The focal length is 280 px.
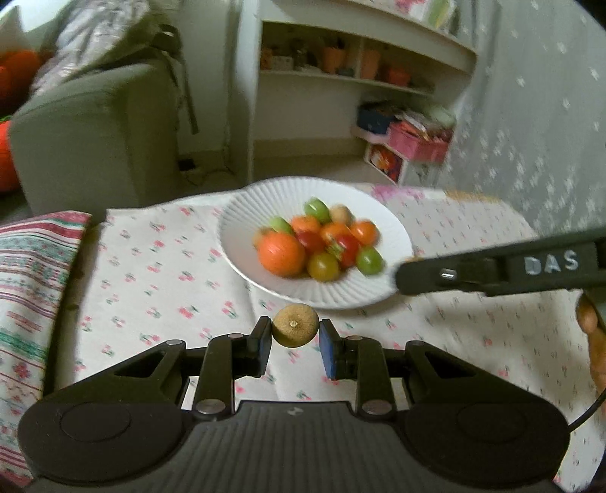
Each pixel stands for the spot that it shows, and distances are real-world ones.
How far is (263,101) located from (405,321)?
1141 mm

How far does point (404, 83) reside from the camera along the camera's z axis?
41.28 inches

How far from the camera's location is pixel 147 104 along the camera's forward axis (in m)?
0.35

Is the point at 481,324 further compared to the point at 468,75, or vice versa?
the point at 468,75

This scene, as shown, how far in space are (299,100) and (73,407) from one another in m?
1.34

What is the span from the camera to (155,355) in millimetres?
85

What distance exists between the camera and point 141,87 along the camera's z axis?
0.31 metres

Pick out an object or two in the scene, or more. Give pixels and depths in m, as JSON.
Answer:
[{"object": "small brown round fruit", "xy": [295, 329], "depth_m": 0.141}]

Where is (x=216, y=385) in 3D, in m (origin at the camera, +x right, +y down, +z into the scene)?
(-0.022, 0.035, 0.070)

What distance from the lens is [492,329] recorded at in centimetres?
27.0

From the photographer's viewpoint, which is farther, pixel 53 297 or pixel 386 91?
pixel 386 91

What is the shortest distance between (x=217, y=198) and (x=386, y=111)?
1109mm

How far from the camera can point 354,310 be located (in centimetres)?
27.6

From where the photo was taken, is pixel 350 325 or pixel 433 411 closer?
pixel 433 411

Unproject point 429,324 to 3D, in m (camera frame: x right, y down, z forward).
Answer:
(0.142, 0.069, 0.271)

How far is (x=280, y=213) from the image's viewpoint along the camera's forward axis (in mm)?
343

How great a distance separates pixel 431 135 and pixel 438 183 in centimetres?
23.3

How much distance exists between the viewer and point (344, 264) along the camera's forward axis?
282 millimetres
